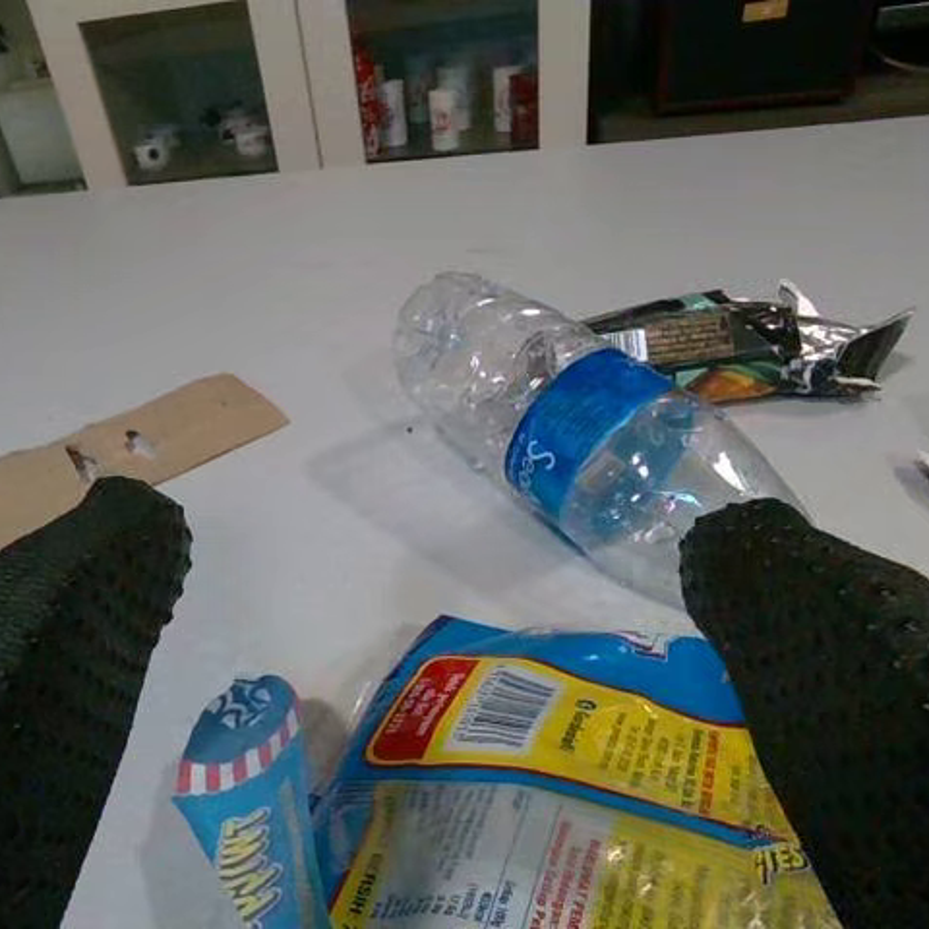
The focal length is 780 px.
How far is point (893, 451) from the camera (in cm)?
23.9
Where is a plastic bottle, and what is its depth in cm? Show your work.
Pixel: (620, 455)
Opposite edges: (526, 498), (634, 362)
Apparent span = sqrt((634 - 526)^2 + (498 - 362)^2) = 174 px
Real span ≈ 4.6 cm
Distance = focal length * real span / apparent span = 780 * 4.6 / 174 = 20.6 cm
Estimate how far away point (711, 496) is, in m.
0.189
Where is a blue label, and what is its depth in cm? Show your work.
Pixel: (606, 386)
Opposite edges: (518, 488), (634, 361)
Apparent span = sqrt((634 - 518)^2 + (488 - 361)^2) = 172 px
Real span ≈ 4.5 cm
Distance = focal length * real span / apparent span = 780 * 4.5 / 172 = 20.4 cm
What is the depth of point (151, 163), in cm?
108.1
